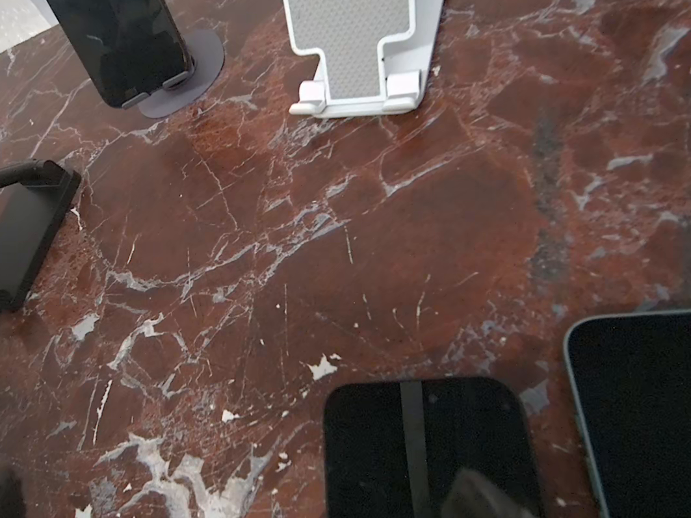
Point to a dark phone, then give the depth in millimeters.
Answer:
(426, 489), 170 millimeters

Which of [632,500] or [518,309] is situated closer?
[632,500]

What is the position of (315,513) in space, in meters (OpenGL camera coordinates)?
(-0.014, -0.094, -0.181)

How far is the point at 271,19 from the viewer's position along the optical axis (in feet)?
1.068

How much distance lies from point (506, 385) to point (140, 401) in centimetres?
16.9

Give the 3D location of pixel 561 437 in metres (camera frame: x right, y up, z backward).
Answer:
(0.070, -0.057, -0.177)

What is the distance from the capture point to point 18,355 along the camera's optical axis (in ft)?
0.822

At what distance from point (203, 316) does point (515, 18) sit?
225mm

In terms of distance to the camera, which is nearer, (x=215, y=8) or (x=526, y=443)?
(x=526, y=443)

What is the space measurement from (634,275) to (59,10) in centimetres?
33.0

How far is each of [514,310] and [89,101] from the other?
14.60 inches

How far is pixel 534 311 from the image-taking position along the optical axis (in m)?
0.197

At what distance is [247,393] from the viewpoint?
0.206 meters

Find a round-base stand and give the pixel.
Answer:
[203, 60]

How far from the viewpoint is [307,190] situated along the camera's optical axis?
0.248 meters

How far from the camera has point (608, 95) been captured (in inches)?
9.03

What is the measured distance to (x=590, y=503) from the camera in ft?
0.552

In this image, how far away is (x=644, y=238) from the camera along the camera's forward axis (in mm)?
200

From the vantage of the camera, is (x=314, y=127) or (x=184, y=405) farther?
(x=314, y=127)
